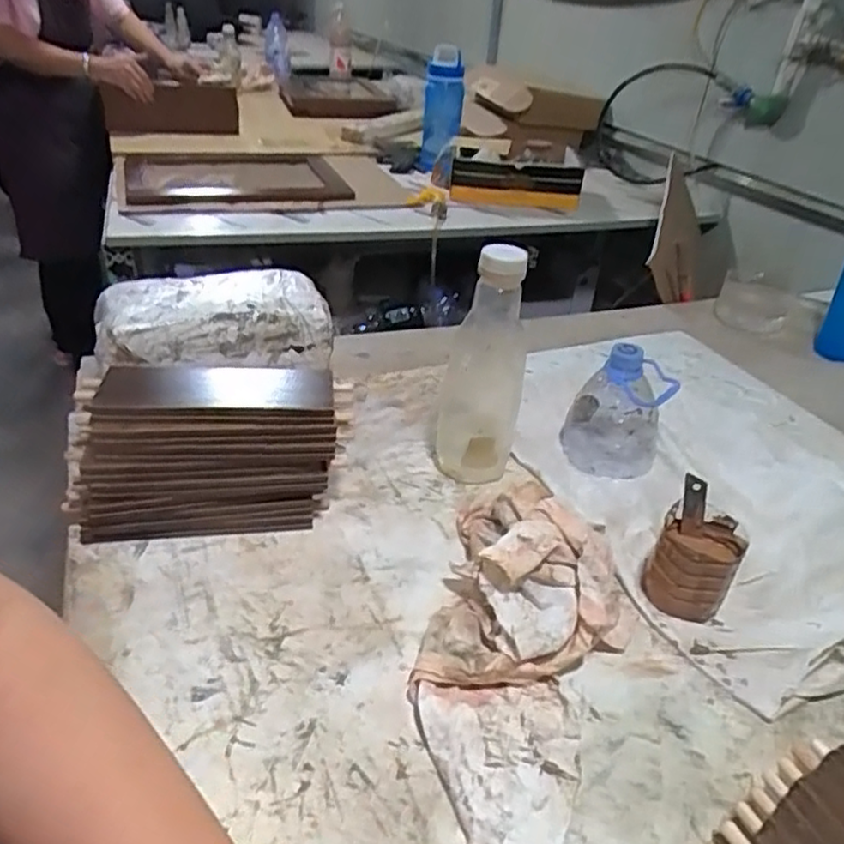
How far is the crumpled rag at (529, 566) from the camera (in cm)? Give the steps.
Endpoints: (428, 622), (635, 622)
Actual size ≈ 15.7 cm
Size in pixels = 635 - 428 = 207 px
Focal length ≈ 690 px
Depth = focal length × actual size / size in pixels = 690 × 15.7 / 207 = 52.3 cm
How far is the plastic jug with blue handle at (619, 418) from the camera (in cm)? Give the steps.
Endpoints: (639, 345), (594, 475)
Actual size ≈ 14.3 cm
Size in pixels = √((639 - 594)² + (475 - 345)²) = 138 px
Depth = focal length × actual size / size in pixels = 690 × 14.3 / 138 = 71.5 cm
